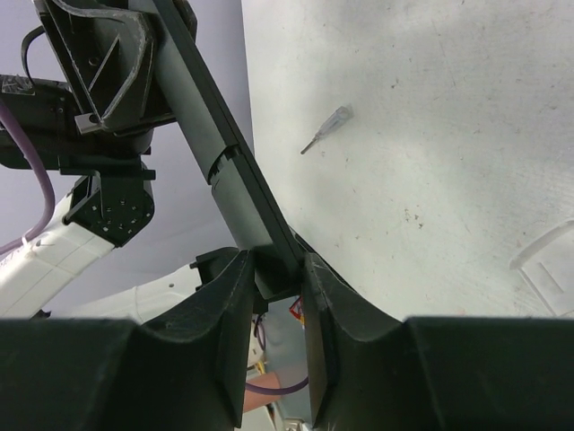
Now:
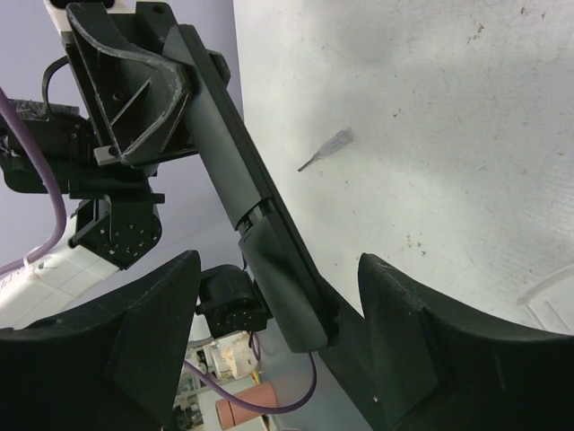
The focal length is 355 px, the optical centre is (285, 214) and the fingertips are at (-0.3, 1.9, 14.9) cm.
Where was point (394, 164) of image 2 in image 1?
[392, 137]
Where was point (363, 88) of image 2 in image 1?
[362, 62]
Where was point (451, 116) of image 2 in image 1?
[447, 81]
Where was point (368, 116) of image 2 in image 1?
[367, 90]
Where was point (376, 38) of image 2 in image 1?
[374, 9]
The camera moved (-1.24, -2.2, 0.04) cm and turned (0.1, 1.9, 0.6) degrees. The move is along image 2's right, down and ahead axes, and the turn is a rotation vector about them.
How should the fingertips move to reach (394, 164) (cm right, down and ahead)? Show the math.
In image 1: (392, 137)
Lens distortion: small
With the camera's turn undone = (392, 137) rotated by (-0.1, -1.9, -0.6) degrees = (378, 137)
Disparity in y = 137 - 164 = -27 px
Pixels from centre = 137 - 214 = -77 px
Depth = (focal length · move down - pixels from centre · move ahead) / disparity = (355 · (-2.2) - (-77) · 0.04) / (-27) = (-781 - (-3.08)) / (-27) = -777.92 / (-27) = 28.8 cm
Right of the camera = (x - centre x) · depth / focal length = (394 - 285) · 28.8 / 355 = 8.8 cm
Down from the camera = (y - centre y) · depth / focal length = (164 - 214) · 28.8 / 355 = -4.1 cm
From the fingertips = (right, down, depth) - fingertips = (8.8, -4.1, 28.8) - (-0.3, 1.9, 14.9) = (9.1, -6.0, 13.9) cm
If I closed now, would that point be between the fingertips? no
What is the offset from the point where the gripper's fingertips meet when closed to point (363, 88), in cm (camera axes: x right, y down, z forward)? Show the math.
In image 1: (362, 62)
Lens distortion: small
With the camera's turn undone = (362, 62) rotated by (-0.1, -1.9, -0.6) degrees = (348, 63)
Disparity in y = 63 - 88 = -25 px
Pixels from centre = 63 - 214 = -151 px
Depth = (focal length · move down - pixels from centre · move ahead) / disparity = (355 · (-2.2) - (-151) · 0.04) / (-25) = (-781 - (-6.04)) / (-25) = -774.96 / (-25) = 31.0 cm
Right of the camera = (x - centre x) · depth / focal length = (363 - 285) · 31.0 / 355 = 6.8 cm
Down from the camera = (y - centre y) · depth / focal length = (88 - 214) · 31.0 / 355 = -11.0 cm
From the fingertips = (right, down, depth) - fingertips = (6.8, -11.0, 31.0) - (-0.3, 1.9, 14.9) = (7.1, -12.9, 16.1) cm
If I closed now, would that point be between the fingertips? no
